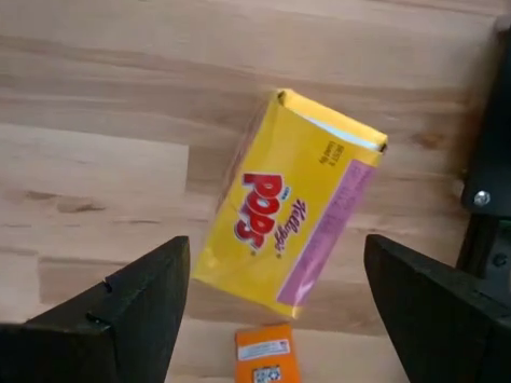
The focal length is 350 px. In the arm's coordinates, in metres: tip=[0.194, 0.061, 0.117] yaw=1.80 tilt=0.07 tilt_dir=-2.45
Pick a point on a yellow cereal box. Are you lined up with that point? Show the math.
Yellow cereal box: pixel (309, 158)
Where the gripper would land: (280, 241)
Gap right in the picture ≈ 0.008 m
Gap up in the picture ≈ 0.027 m
Picture right, in the arm's axes = (cos(yaw), sin(yaw)) = (cos(1.80), sin(1.80)) = (-0.227, 0.974)
Picture up, in the arm's axes = (-sin(yaw), cos(yaw)) = (-0.974, -0.227)
Move = gap right × picture right + gap up × picture up = 0.008 × (-0.227, 0.974) + 0.027 × (-0.974, -0.227) = (-0.028, 0.002) m
New position = tip + move = (0.194, 0.061) + (-0.028, 0.002) = (0.166, 0.063) m
Length of the move = √((-0.028)² + 0.002²) = 0.028 m
Lined up (within 0.02 m)? 0.028 ≥ 0.02, so no
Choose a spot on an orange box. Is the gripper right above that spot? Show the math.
Orange box: pixel (266, 356)
Where the gripper would land: (280, 241)
Gap right in the picture ≈ -0.001 m
Gap up in the picture ≈ -0.132 m
Picture right, in the arm's axes = (cos(yaw), sin(yaw)) = (cos(1.80), sin(1.80)) = (-0.227, 0.974)
Picture up, in the arm's axes = (-sin(yaw), cos(yaw)) = (-0.974, -0.227)
Move = gap right × picture right + gap up × picture up = -0.001 × (-0.227, 0.974) + (-0.132) × (-0.974, -0.227) = (0.129, 0.029) m
New position = tip + move = (0.194, 0.061) + (0.129, 0.029) = (0.323, 0.090) m
Length of the move = √(0.129² + 0.029²) = 0.132 m
Lined up (within 0.02 m)? 0.132 ≥ 0.02, so no
